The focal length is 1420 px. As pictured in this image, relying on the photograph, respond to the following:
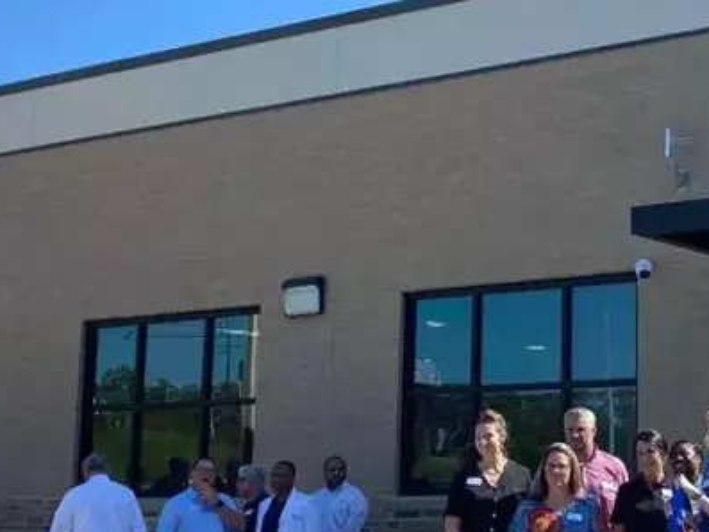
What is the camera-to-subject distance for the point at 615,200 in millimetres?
12916

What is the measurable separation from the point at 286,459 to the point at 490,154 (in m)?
3.71

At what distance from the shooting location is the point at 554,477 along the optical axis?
8.03 metres

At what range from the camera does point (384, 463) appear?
13986 millimetres

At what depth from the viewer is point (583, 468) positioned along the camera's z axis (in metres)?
8.23

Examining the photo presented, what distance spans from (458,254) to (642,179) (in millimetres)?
2042

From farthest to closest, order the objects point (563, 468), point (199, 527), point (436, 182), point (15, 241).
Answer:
point (15, 241), point (436, 182), point (199, 527), point (563, 468)

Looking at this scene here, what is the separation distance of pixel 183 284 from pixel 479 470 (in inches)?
313

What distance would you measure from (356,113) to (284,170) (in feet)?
3.39

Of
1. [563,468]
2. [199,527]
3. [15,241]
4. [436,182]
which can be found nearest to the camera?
[563,468]

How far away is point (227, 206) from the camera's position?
15838 millimetres

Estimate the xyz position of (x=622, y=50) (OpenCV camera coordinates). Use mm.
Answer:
(2505, -2020, 13170)

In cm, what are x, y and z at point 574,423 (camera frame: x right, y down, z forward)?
(129, 93, 826)

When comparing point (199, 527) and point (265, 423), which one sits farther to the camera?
point (265, 423)

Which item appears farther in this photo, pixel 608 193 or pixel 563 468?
pixel 608 193

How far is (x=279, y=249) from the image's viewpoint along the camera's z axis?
15253 mm

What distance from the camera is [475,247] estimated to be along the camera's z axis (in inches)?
541

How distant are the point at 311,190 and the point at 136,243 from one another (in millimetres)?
2513

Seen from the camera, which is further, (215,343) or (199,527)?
(215,343)

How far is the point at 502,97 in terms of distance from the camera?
45.6 ft

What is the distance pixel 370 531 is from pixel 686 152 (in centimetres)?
473

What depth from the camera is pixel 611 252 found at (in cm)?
1282

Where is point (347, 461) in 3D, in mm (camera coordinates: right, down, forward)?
(-64, 1956, 14255)
